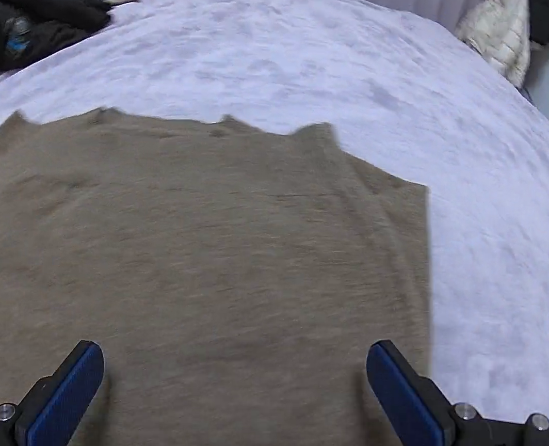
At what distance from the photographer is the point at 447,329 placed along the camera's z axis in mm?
160

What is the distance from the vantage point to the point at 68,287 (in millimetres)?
138

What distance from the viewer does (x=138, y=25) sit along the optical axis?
534mm

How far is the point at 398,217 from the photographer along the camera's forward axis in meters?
0.200

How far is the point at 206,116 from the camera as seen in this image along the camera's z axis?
28.2 centimetres

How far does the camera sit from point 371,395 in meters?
0.123

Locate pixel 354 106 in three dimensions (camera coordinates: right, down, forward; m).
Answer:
(0.087, -0.124, 0.313)

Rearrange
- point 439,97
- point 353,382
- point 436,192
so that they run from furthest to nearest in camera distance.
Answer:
point 439,97, point 436,192, point 353,382

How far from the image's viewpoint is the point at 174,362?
0.402ft

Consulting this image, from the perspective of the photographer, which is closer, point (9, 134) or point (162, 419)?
point (162, 419)

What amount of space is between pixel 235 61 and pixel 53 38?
1.216 feet

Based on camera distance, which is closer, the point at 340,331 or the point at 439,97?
the point at 340,331

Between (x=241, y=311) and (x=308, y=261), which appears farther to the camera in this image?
(x=308, y=261)

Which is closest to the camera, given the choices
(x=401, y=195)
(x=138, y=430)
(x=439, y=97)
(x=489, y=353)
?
(x=138, y=430)

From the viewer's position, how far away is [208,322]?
13.7 centimetres

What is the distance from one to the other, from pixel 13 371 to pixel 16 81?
505mm

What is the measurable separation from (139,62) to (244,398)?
41.3cm

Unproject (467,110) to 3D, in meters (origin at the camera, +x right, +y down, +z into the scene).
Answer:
(0.267, -0.159, 0.357)

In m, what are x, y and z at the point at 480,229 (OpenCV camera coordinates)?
(0.170, 0.001, 0.221)

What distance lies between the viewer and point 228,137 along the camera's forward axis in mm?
251

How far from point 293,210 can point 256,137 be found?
0.285ft

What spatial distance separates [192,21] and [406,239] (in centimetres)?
57.8

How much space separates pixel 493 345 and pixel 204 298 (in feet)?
0.583
